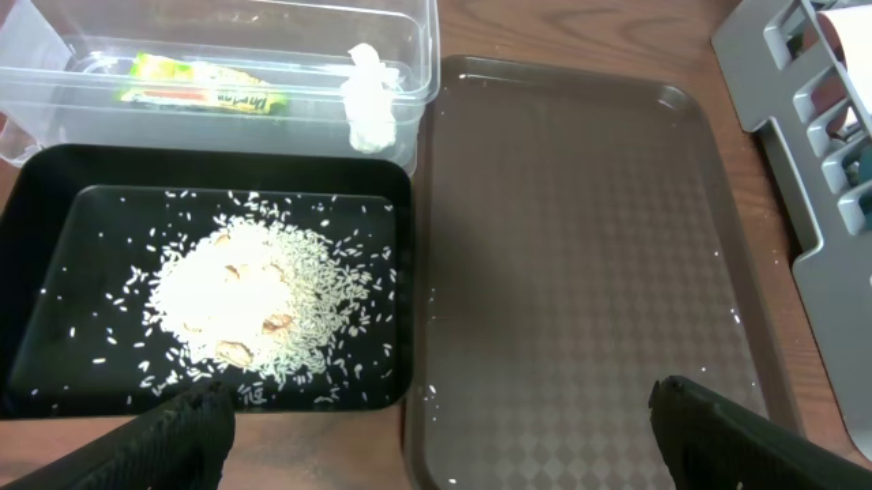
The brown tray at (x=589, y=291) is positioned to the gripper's right.
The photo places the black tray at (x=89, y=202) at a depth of 0.340 metres.
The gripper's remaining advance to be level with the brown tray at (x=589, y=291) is 0.242 metres.
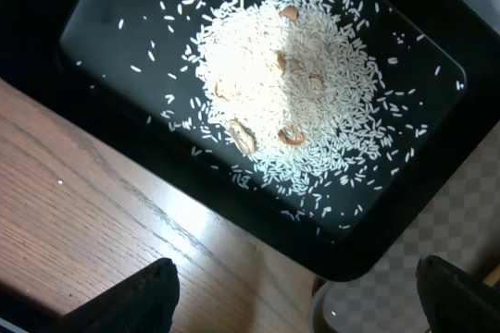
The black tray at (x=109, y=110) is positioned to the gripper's left.
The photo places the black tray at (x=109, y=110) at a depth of 0.208 metres.
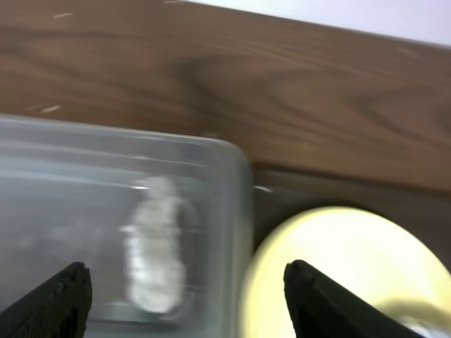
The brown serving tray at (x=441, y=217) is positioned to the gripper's right.
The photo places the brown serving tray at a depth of 0.292 metres.
